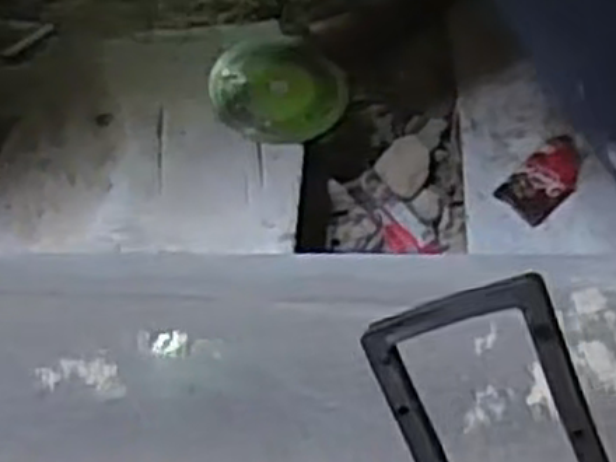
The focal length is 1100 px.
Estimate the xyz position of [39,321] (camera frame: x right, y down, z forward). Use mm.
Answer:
(-98, 33, 404)

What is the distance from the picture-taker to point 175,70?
0.848 m

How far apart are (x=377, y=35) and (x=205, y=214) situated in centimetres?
27.7

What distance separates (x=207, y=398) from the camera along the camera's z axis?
0.385m

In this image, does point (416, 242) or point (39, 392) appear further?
point (416, 242)

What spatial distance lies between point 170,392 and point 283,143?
448mm

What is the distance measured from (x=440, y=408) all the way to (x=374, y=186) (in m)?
0.501

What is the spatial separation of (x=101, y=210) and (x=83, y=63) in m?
0.141

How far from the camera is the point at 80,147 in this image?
816mm

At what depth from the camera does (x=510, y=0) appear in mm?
627

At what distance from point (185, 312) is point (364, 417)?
0.078 m

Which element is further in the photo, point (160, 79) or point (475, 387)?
point (160, 79)

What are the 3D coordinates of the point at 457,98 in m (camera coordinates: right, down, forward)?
(0.124, -0.111, 0.917)

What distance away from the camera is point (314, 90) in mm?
842

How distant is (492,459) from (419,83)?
63.8 centimetres

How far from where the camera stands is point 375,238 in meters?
0.861

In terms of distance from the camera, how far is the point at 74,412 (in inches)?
14.93

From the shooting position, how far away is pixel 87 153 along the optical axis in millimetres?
813

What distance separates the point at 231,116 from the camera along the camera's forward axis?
0.826 metres

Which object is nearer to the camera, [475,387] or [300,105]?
[475,387]

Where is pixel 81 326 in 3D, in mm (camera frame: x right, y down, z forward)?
(-83, 35, 403)
